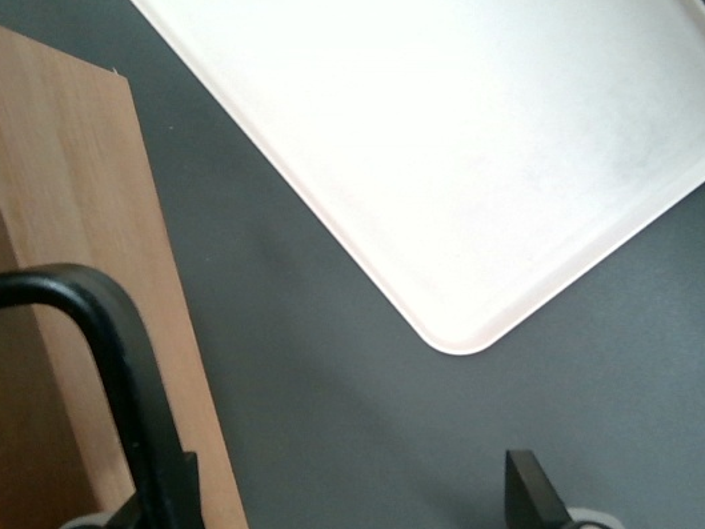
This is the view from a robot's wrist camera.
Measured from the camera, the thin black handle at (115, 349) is 108 mm away.
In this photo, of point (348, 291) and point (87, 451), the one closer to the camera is point (87, 451).
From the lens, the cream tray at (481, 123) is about 342 mm away.
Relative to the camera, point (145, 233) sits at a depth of 222 mm.
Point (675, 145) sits 329 mm from the camera.
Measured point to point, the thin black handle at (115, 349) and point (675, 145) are 356 mm apart.
